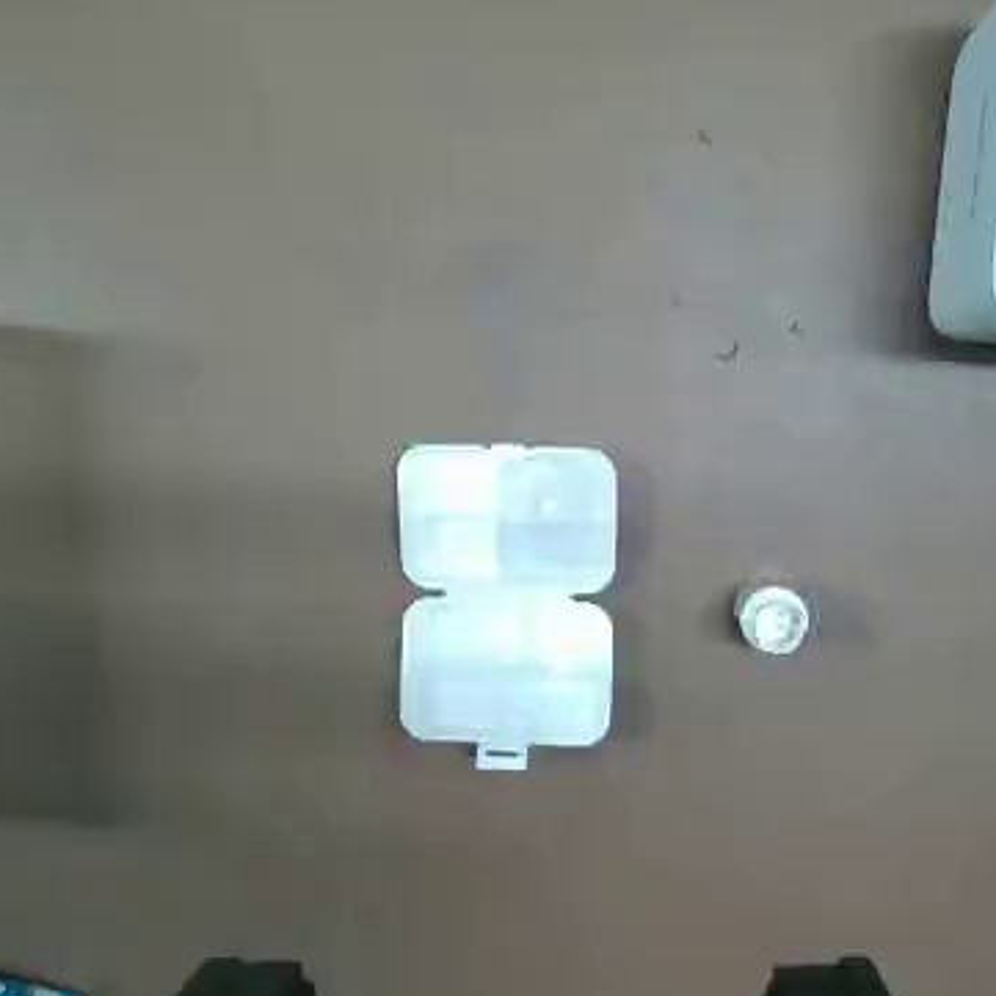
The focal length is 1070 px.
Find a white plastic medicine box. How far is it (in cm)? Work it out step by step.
Location: (506, 525)
Edges: (507, 445), (507, 768)
Size in the image = 768 − 445 = 323 px
True size ≈ 16.4 cm
Depth = focal length × true size ÷ size in the image = 1070 × 16.4 ÷ 323 = 54.3 cm
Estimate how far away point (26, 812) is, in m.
0.598
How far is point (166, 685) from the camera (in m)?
0.582
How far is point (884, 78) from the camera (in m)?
0.513
